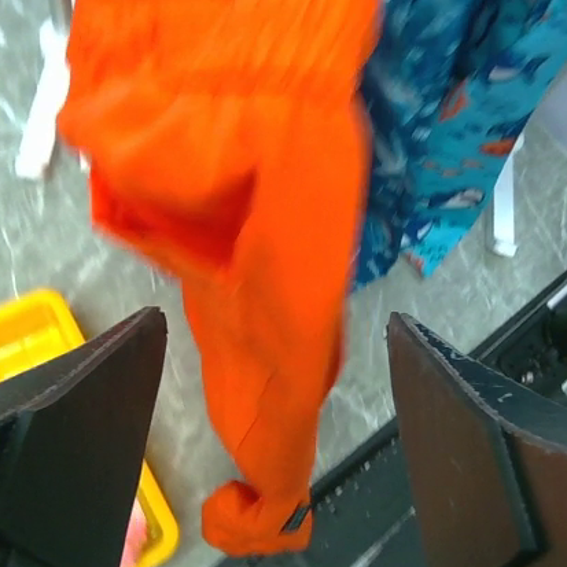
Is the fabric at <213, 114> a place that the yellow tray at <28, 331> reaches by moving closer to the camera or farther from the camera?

closer

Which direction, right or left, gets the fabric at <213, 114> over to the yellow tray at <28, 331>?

left

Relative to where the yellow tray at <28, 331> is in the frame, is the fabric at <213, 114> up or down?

up

